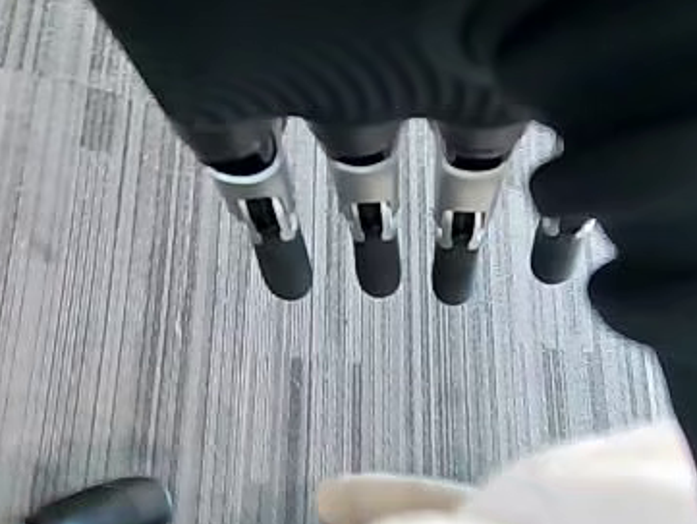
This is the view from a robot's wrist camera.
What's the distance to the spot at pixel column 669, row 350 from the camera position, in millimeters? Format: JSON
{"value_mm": 65}
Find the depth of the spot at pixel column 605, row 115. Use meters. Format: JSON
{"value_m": 0.063}
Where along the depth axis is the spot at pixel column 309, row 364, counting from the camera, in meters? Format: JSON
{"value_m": 0.653}
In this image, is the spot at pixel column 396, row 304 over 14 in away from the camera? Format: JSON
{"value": true}
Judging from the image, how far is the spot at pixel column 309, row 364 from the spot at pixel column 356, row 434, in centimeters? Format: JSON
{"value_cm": 9.5}
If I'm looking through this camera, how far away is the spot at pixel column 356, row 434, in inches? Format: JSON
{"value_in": 25.3}
